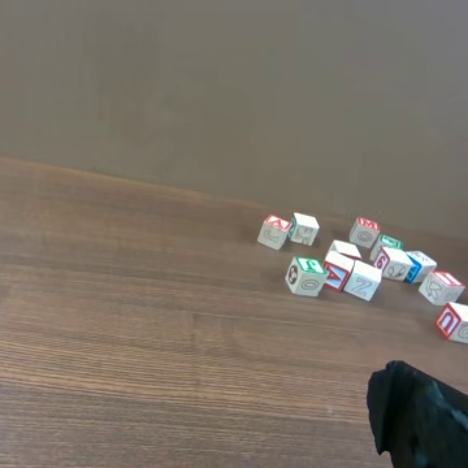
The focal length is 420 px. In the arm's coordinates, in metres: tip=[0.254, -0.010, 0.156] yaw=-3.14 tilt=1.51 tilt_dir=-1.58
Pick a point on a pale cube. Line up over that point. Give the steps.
Pale cube: at (460, 323)
Where the gripper would land: below the picture
Error right in the picture: about 0.328 m
Error up in the picture: about 0.263 m
Picture right, in the arm's axes = (cos(yaw), sin(yaw)) = (cos(-3.14), sin(-3.14)) = (-1.000, -0.002)
Picture up, in the arm's axes = (-sin(yaw), cos(yaw)) = (0.002, -1.000)
Move = error right * picture right + error up * picture up = 0.328 * (-1.000, -0.002) + 0.263 * (0.002, -1.000) = (-0.327, -0.264) m
Goal = tip + move = (0.254, -0.010) + (-0.327, -0.264) = (-0.073, -0.274) m
Length of the move = sqrt((-0.327)^2 + (-0.264)^2) = 0.420 m
Lined up already (within 0.02 m)? 0.420 >= 0.02, so no
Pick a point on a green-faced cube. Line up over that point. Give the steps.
Green-faced cube: at (304, 272)
Where the gripper would land: below the picture
Error right in the picture: about 0.166 m
Error up in the picture: about 0.298 m
Picture right, in the arm's axes = (cos(yaw), sin(yaw)) = (cos(-3.14), sin(-3.14)) = (-1.000, -0.002)
Picture up, in the arm's axes = (-sin(yaw), cos(yaw)) = (0.002, -1.000)
Move = error right * picture right + error up * picture up = 0.166 * (-1.000, -0.002) + 0.298 * (0.002, -1.000) = (-0.165, -0.298) m
Goal = tip + move = (0.254, -0.010) + (-0.165, -0.298) = (0.089, -0.308) m
Length of the move = sqrt((-0.165)^2 + (-0.298)^2) = 0.341 m
Lined up already (within 0.02 m)? 0.341 >= 0.02, so no
